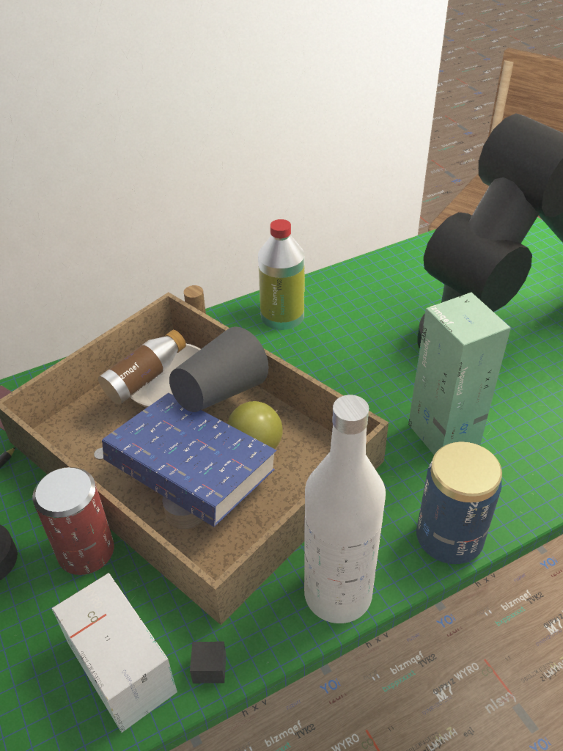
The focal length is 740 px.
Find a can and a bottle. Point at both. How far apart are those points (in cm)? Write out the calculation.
Can: at (74, 520), depth ≈ 78.0 cm
Bottle: at (141, 367), depth ≈ 98.4 cm
Difference in the image plane ≈ 16.6 cm
Depth difference = 98.4 - 78.0 = 20.4 cm
Total distance = sqrt(difference in the image plane^2 + depth difference^2) = sqrt(16.6^2 + 20.4^2) = 26.3 cm
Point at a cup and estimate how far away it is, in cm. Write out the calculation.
Position in the image: (220, 370)
Edge pixels: (172, 392), (262, 347)
Size in pixels = sqrt((262 - 172)^2 + (392 - 347)^2) = 101 px
Actual size ≈ 12.9 cm
Distance from the camera = focal length * actual size / size in pixels = 740 * 12.9 / 101 = 94.5 cm
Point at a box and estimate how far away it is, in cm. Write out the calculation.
Position in the image: (116, 651)
Edge pixels: (81, 590), (153, 709)
Size in pixels = sqrt((153 - 81)^2 + (709 - 590)^2) = 139 px
Actual size ≈ 13.7 cm
Distance from the camera = focal length * actual size / size in pixels = 740 * 13.7 / 139 = 72.9 cm
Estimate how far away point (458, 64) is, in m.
4.18
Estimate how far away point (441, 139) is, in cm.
354.5
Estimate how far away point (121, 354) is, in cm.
108.0
